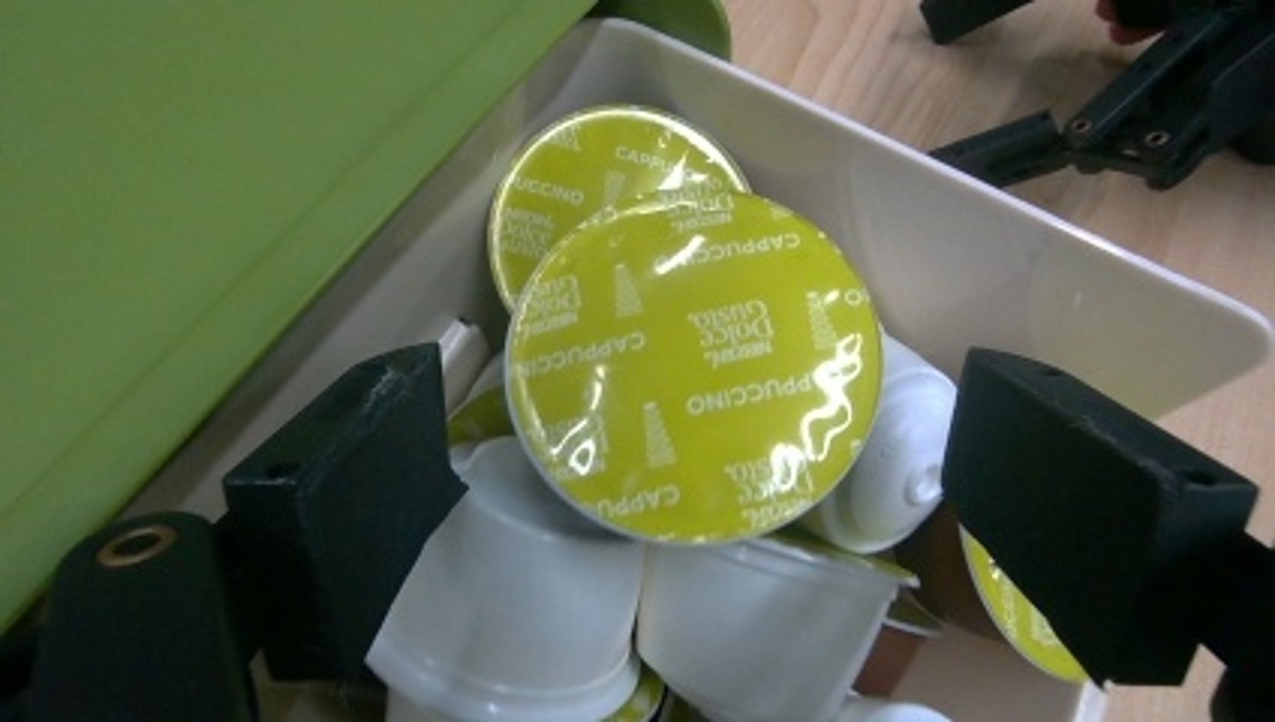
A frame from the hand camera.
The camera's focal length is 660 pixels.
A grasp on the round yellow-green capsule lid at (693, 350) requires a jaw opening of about 53 mm.
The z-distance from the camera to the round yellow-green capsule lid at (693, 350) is 91 mm.
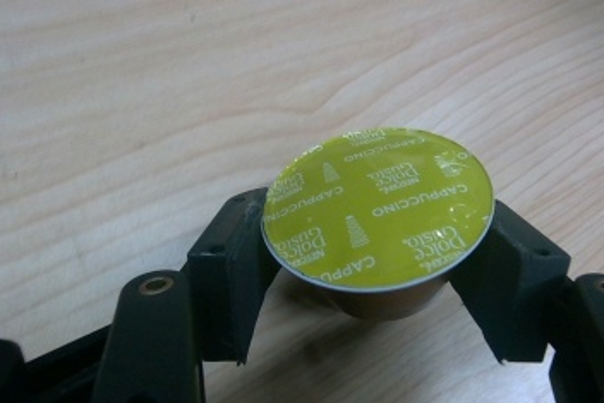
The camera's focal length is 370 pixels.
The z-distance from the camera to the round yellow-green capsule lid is 77 mm.
